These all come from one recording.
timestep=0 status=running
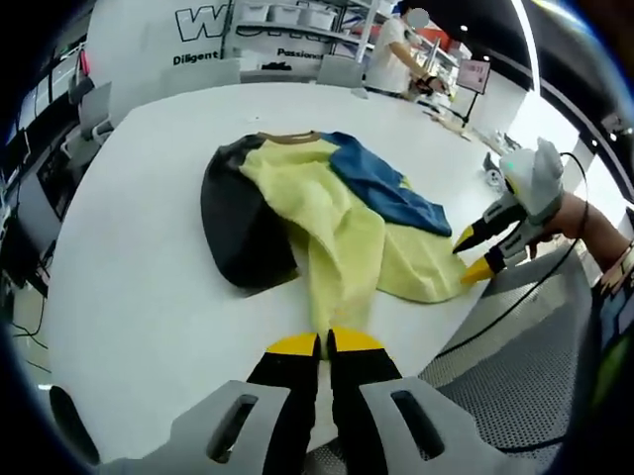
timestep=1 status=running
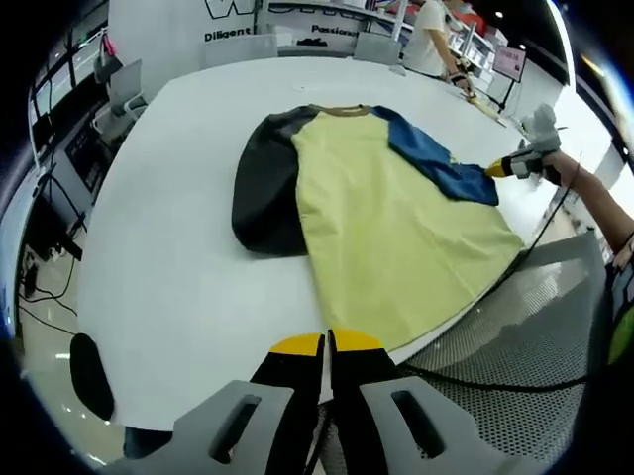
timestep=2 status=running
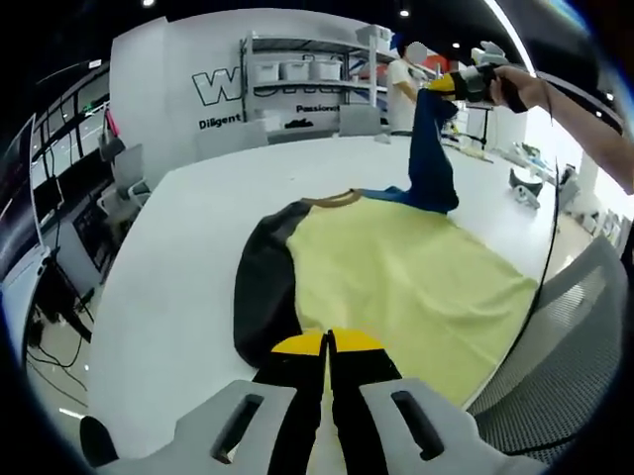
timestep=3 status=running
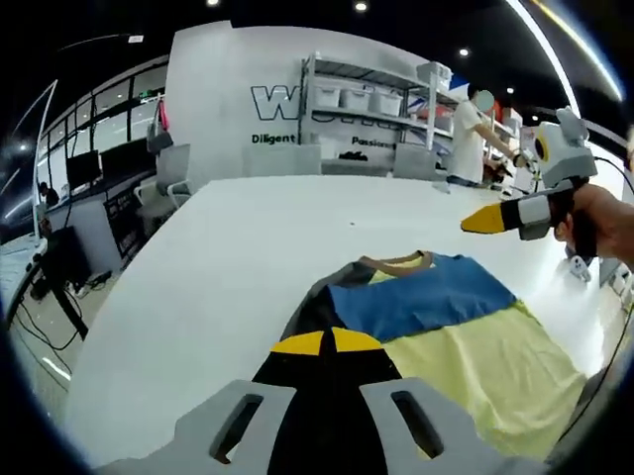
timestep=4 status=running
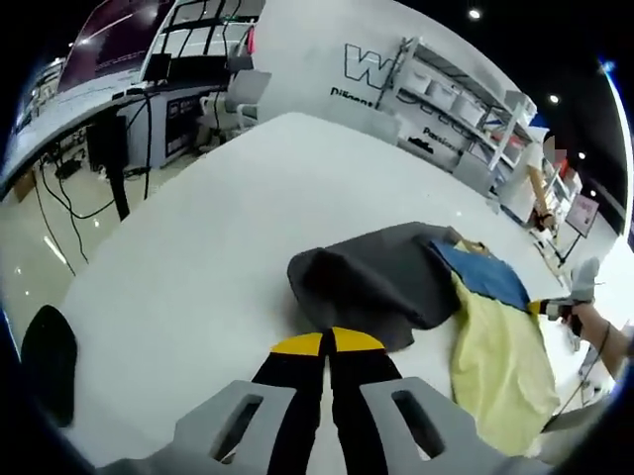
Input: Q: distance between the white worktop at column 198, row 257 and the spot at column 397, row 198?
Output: Approximately 368 mm.
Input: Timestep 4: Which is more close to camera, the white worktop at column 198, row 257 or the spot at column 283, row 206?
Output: Should be the white worktop at column 198, row 257.
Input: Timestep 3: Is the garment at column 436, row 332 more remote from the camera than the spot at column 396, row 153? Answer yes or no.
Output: No.
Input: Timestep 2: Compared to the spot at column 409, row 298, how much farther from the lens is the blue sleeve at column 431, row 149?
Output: The blue sleeve at column 431, row 149 sits 89 mm further back.
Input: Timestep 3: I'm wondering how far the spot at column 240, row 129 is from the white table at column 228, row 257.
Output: My estimate is 2359 mm.
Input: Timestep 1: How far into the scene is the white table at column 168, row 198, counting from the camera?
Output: Approximately 223 mm.
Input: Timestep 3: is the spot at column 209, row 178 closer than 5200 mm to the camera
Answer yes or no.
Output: Yes.
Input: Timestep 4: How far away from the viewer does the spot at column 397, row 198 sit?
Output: About 402 mm.
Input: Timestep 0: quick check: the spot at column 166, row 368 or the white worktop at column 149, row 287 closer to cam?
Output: That would be the spot at column 166, row 368.
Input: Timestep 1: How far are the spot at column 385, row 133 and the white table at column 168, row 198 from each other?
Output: I get 373 mm.
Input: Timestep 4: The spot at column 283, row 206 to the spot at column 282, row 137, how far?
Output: The distance is about 323 mm.
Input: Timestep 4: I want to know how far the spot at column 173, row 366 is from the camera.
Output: Approximately 91 mm.
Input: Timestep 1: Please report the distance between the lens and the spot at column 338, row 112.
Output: Estimated at 363 mm.
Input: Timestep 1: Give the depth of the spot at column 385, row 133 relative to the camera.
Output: The depth is 345 mm.
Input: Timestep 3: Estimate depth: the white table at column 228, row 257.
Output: I'd estimate 342 mm.
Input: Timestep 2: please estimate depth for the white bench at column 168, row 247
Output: Close to 322 mm.
